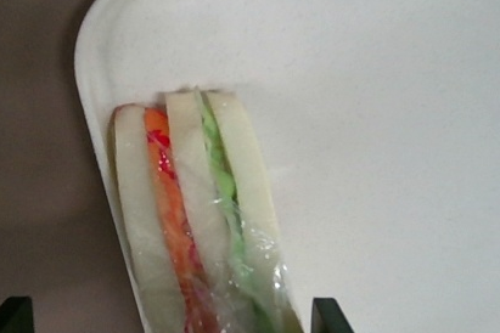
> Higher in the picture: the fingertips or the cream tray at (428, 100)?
the cream tray at (428, 100)
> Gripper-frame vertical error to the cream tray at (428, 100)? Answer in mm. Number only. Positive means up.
67
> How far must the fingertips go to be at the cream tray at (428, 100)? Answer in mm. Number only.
143
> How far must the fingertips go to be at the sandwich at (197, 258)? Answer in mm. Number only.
26
